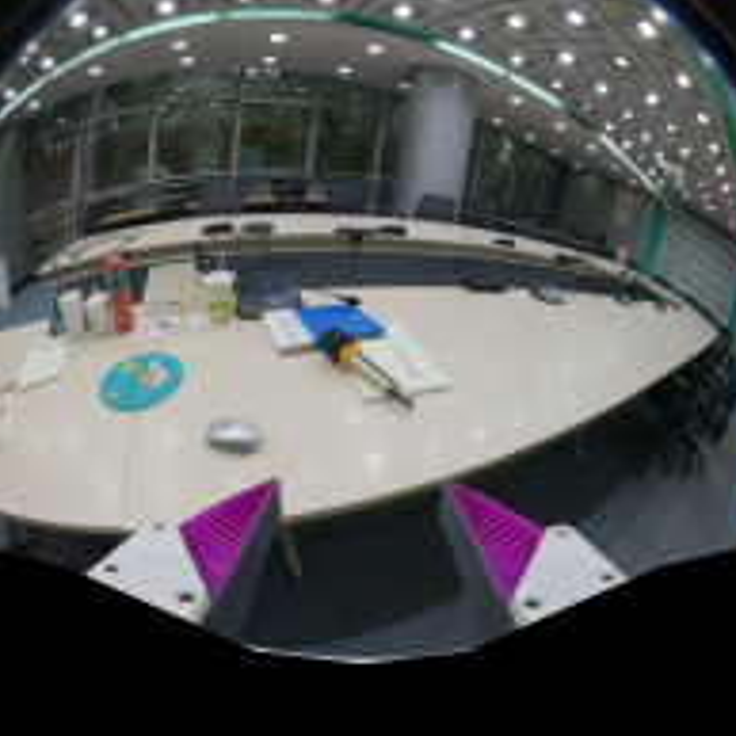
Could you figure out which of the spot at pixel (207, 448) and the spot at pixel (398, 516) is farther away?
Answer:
the spot at pixel (398, 516)
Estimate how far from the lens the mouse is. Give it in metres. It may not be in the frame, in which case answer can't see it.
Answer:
0.52m
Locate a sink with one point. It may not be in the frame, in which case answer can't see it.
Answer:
can't see it
